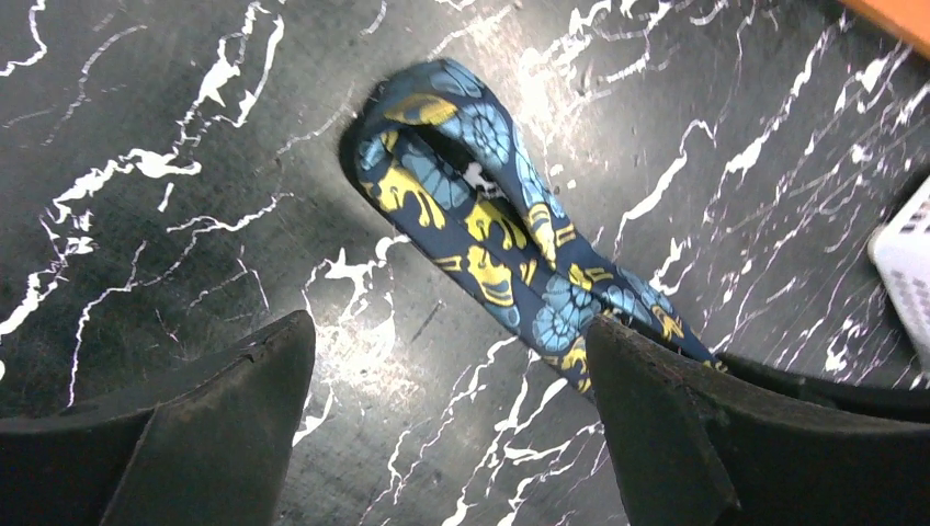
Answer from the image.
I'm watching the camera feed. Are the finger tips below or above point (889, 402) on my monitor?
Above.
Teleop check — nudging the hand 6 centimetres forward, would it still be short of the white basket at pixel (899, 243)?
Yes.
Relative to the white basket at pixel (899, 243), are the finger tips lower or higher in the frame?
Lower.
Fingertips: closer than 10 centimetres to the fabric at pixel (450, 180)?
Yes.
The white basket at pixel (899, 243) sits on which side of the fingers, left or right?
Right.
